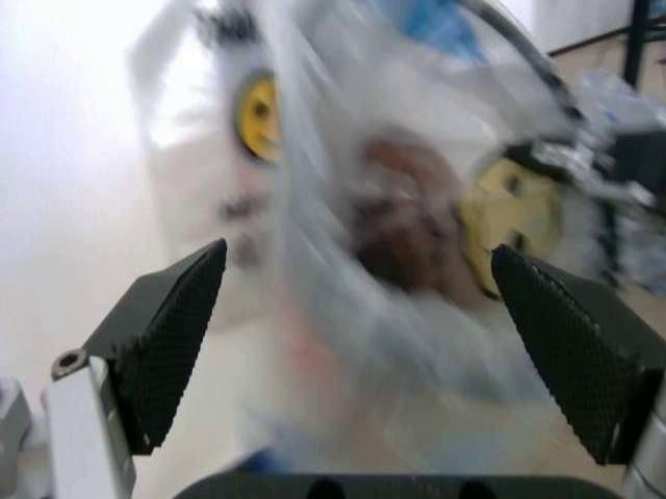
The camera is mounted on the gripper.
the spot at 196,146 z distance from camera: 14.8 inches
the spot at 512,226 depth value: 10.8 inches
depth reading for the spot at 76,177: 13.4 inches
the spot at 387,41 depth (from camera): 11.0 inches
